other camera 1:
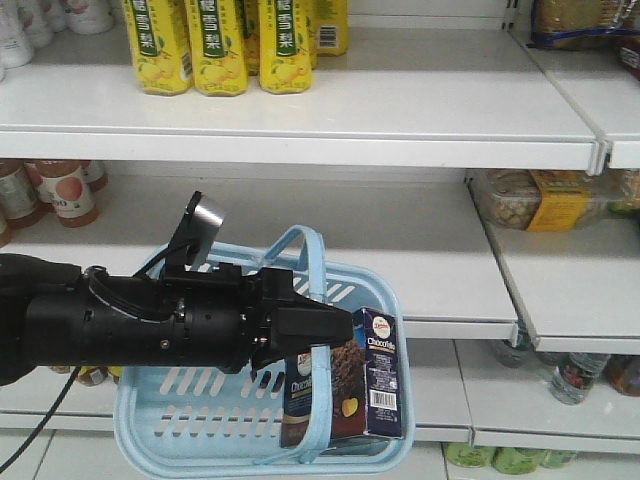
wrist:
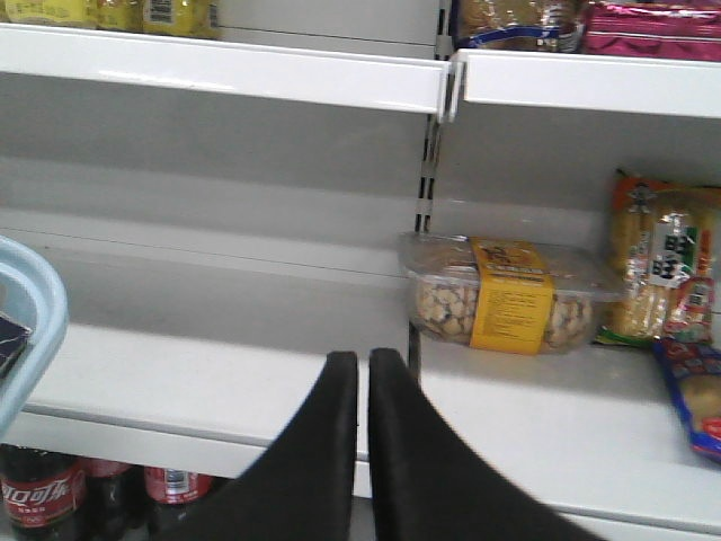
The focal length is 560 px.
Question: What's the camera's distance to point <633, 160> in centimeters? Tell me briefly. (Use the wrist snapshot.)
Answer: It's 67.5 centimetres away.

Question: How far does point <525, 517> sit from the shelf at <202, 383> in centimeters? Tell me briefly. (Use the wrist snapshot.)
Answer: About 49.9 centimetres.

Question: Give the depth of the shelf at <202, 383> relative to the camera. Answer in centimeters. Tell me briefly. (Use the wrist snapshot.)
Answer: 52.2 centimetres from the camera.

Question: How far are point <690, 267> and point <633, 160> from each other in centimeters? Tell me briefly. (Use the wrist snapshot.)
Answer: Close to 14.1 centimetres.

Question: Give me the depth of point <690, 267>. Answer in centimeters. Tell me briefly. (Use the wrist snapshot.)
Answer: It's about 63.2 centimetres away.

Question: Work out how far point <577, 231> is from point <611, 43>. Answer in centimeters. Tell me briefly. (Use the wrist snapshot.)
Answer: Around 34.2 centimetres.

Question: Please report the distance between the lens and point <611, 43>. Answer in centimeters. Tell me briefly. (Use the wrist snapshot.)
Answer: The camera is 40.5 centimetres from point <611, 43>.

